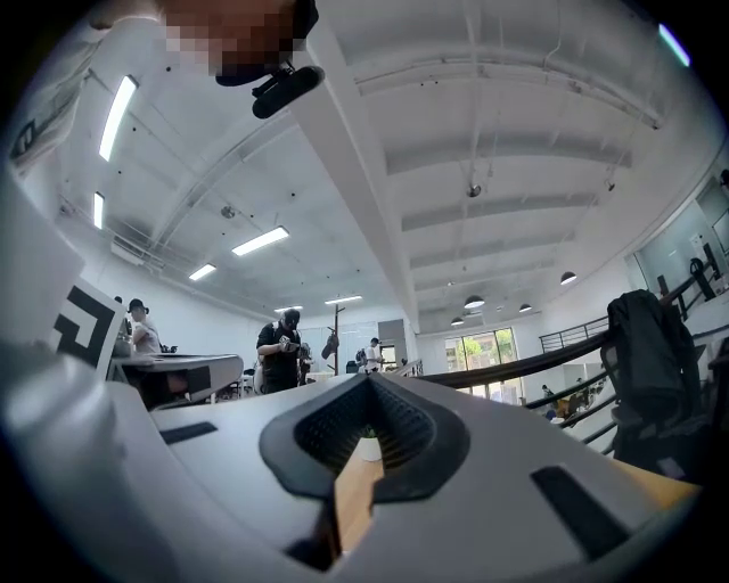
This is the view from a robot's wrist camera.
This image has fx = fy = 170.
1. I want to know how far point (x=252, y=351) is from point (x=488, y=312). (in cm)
817 centimetres
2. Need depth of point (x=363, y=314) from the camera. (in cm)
552 centimetres
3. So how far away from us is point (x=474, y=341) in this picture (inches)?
206 inches
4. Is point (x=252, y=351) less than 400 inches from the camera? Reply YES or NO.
YES
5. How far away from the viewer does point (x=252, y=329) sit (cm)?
511 centimetres
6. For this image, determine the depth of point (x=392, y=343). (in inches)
204 inches
